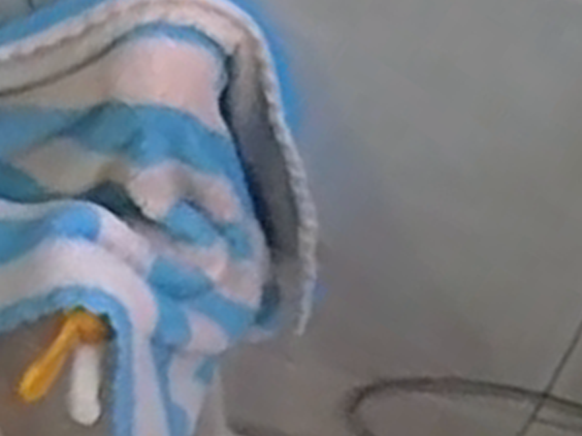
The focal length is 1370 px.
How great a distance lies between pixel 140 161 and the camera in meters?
0.565

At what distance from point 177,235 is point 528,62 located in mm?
167

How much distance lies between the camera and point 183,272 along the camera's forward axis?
1.962ft

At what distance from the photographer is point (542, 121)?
0.612 m

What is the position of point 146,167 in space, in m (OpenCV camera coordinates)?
(-0.060, -0.021, 0.569)

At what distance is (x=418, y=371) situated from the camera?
894mm

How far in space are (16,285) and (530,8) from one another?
0.240 metres

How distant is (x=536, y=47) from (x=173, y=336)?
20.5 centimetres

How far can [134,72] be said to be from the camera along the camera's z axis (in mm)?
547

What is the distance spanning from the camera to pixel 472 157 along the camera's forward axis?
0.649 metres

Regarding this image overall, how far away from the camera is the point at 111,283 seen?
0.563 meters

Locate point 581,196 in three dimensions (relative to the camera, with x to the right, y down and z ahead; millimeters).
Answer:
(136, -10, 660)

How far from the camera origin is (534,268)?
0.735 metres

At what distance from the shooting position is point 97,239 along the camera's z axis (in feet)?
1.917

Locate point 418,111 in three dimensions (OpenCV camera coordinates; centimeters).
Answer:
(5.7, -4.8, 62.3)
